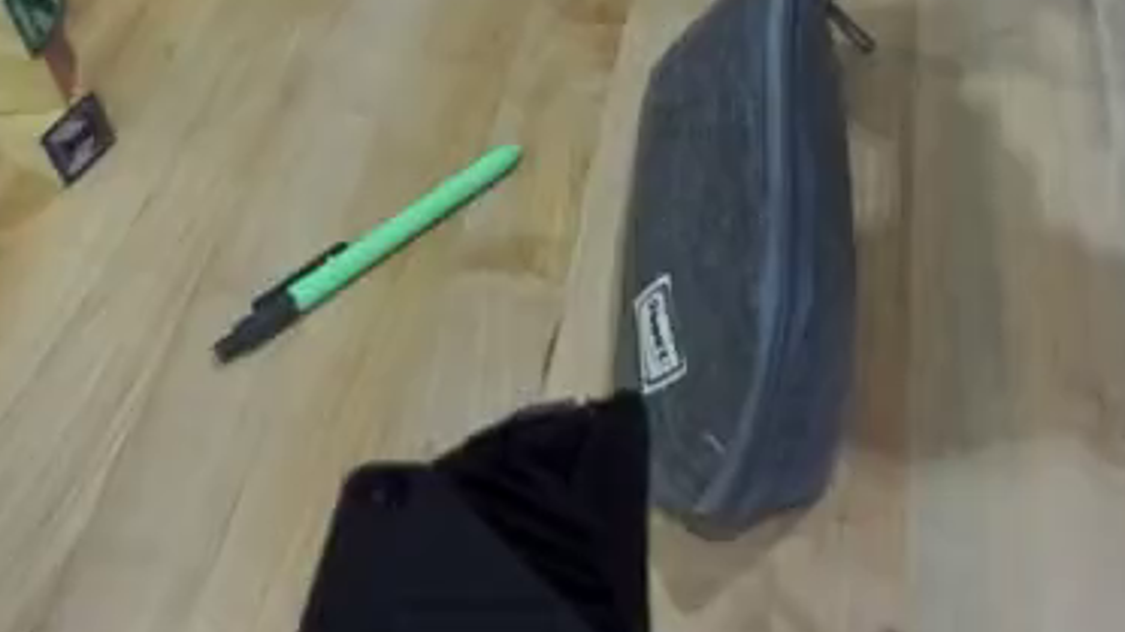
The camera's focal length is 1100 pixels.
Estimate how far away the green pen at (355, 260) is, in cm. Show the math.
True span: about 14.2 cm
Edge pixels: (216, 349), (519, 156)
Span in pixels = sqrt((519 - 216)^2 + (349 - 156)^2) = 359 px
Distance = focal length * true span / span in pixels = 1100 * 14.2 / 359 = 43.5 cm
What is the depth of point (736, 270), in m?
0.336
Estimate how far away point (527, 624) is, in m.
0.117
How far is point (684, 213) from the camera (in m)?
0.365
